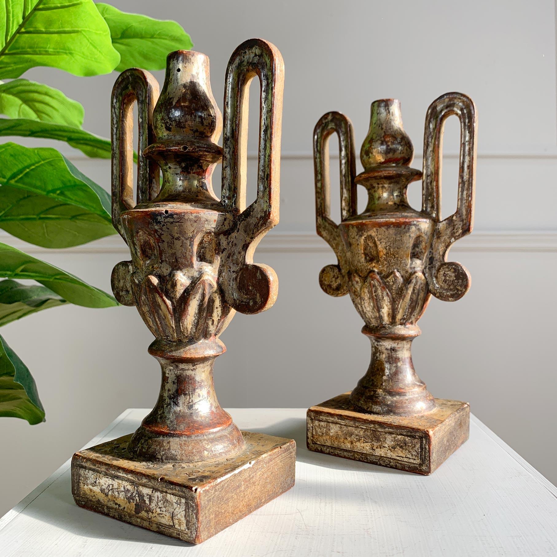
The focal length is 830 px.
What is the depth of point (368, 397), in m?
0.582
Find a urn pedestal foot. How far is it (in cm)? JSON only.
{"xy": [183, 485], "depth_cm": 43.7}
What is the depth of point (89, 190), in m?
0.527
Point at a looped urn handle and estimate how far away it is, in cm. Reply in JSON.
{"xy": [264, 208], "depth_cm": 46.2}
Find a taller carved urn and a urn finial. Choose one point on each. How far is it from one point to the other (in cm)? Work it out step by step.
Taller carved urn: pixel (192, 292), depth ≈ 46.7 cm
Urn finial: pixel (187, 100), depth ≈ 48.1 cm
Gap across the image ≈ 11.1 cm
Depth gap = 48.1 − 46.7 = 1.4 cm
Straight-line distance = √(gap across the image² + depth gap²) = √(11.1² + 1.4²) = 11.2 cm
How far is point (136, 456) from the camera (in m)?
0.479
